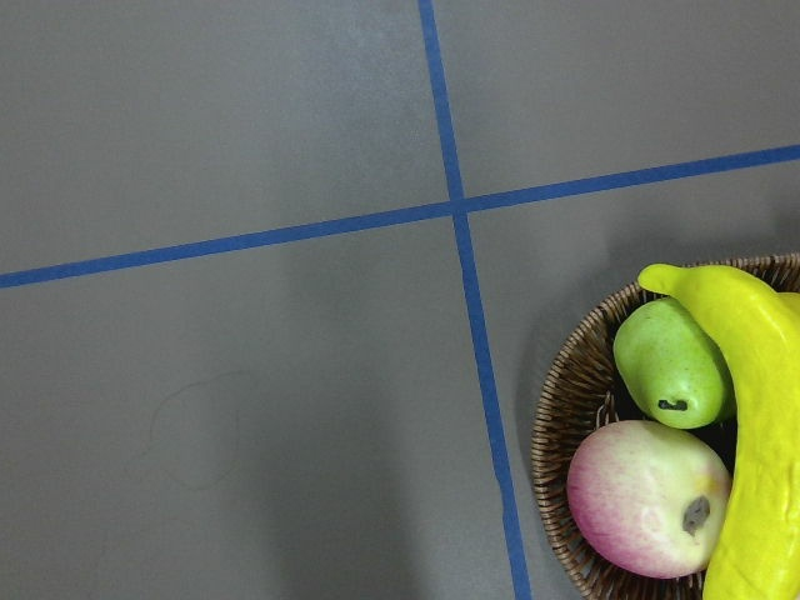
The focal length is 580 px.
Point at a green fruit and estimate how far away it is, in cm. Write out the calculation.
Pixel: (673, 369)
Edges: (642, 306), (701, 425)
Span in the image = √((701 − 642)² + (425 − 306)²) = 133 px
Actual span ≈ 7.1 cm
Depth = focal length × actual span / span in the image = 580 × 7.1 / 133 = 31.0 cm
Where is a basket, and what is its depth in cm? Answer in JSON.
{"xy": [581, 399], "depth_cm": 36.0}
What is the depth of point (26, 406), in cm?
40.0
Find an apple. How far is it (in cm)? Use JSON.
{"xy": [648, 486], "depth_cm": 28.8}
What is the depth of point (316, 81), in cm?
41.5
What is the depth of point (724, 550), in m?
0.268
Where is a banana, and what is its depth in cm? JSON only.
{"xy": [751, 321], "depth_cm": 26.9}
